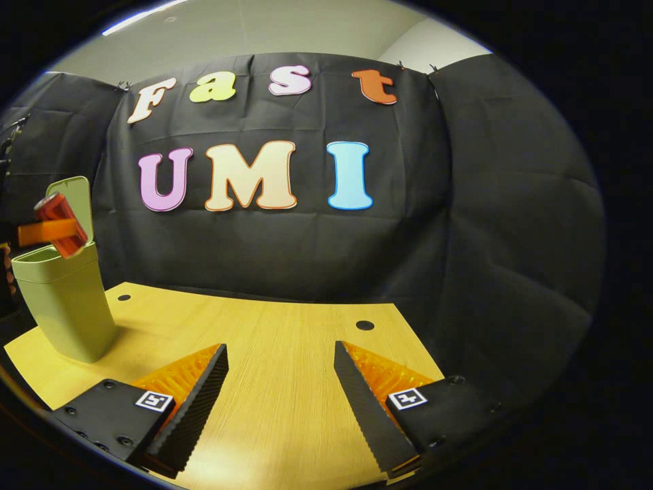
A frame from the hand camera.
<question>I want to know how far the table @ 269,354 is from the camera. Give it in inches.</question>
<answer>By my estimate, the table @ 269,354 is 16.7 in from the camera.</answer>
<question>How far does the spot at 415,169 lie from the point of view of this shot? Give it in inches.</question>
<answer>From the viewpoint of this photo, the spot at 415,169 is 32.5 in away.</answer>
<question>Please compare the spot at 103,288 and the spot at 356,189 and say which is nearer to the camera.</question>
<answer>Between the spot at 103,288 and the spot at 356,189, the one more in the foreground is the spot at 103,288.</answer>
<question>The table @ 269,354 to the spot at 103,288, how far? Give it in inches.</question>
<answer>The Euclidean distance from the table @ 269,354 to the spot at 103,288 measures 17.0 in.</answer>
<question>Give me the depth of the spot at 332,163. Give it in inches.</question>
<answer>From the viewpoint of this photo, the spot at 332,163 is 31.2 in away.</answer>
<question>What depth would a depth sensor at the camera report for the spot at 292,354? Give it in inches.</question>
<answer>From the viewpoint of this photo, the spot at 292,354 is 17.0 in away.</answer>
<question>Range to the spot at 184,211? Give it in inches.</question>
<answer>The camera depth at the spot at 184,211 is 29.5 in.</answer>
